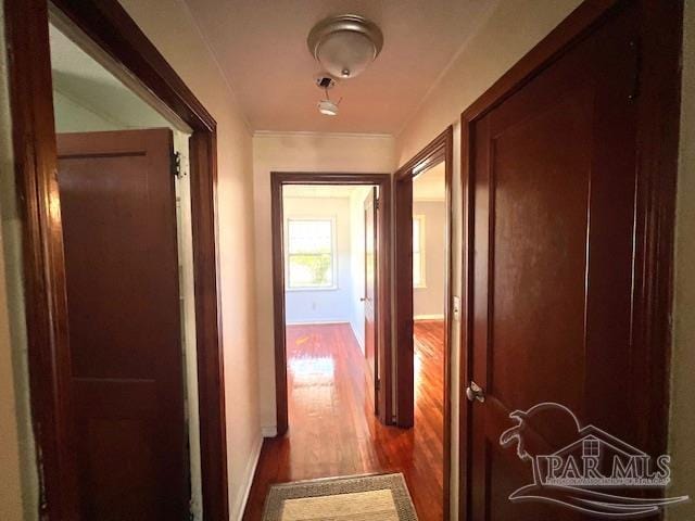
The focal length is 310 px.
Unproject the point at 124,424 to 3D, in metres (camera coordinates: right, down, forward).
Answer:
(-0.96, 0.71, 1.31)

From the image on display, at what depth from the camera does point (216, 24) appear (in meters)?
1.12

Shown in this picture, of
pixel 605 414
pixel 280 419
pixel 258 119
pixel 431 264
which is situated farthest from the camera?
pixel 431 264

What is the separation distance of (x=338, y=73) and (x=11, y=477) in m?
1.44

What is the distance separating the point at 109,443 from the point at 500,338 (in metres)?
1.66

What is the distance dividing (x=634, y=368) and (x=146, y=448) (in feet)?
5.61

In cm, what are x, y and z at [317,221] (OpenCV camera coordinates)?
(-55, -71, 565)

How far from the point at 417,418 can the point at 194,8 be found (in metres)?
2.86

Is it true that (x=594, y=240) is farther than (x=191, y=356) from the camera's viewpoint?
No

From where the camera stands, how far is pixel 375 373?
2646 mm

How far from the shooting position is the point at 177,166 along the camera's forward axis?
1.28 meters

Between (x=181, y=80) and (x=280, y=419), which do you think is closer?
(x=181, y=80)

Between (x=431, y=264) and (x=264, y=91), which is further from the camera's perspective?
(x=431, y=264)

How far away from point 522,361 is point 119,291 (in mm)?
1536

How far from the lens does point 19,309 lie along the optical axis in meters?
0.47

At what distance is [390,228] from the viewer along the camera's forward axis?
233cm

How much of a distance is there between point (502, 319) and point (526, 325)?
0.39 feet

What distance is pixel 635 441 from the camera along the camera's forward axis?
2.10ft

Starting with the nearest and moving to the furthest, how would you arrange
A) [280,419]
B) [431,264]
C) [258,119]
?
[258,119] → [280,419] → [431,264]

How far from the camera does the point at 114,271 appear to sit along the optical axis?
49.3 inches

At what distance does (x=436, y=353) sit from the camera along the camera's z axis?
13.4ft

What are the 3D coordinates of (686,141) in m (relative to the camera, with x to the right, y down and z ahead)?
(0.62, -0.22, 0.56)

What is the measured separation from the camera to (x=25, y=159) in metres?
0.47
